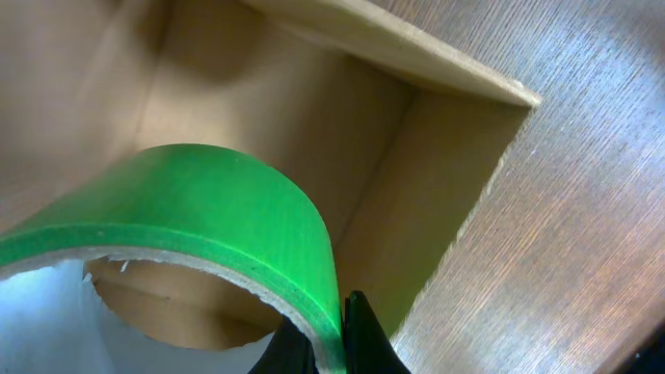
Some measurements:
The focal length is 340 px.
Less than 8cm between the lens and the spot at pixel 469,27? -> no
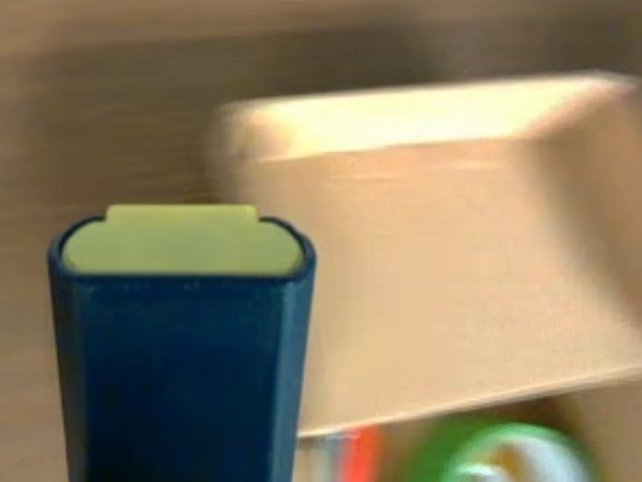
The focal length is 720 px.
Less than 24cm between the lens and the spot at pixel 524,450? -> no
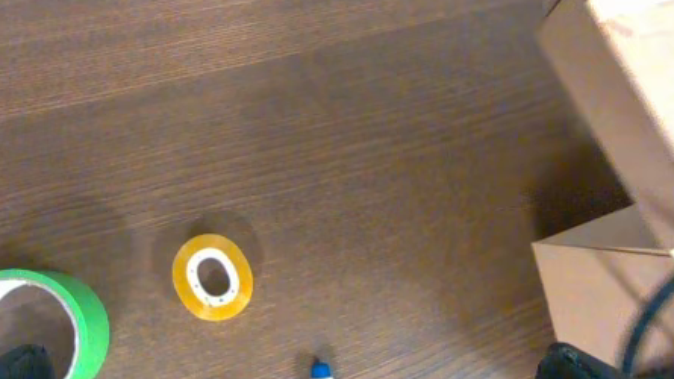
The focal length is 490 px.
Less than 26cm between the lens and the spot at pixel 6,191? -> no
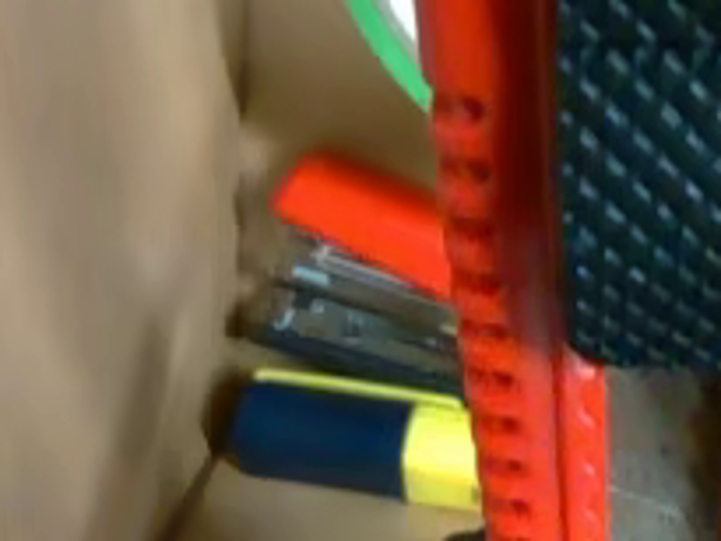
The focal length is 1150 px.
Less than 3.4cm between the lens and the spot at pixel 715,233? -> no
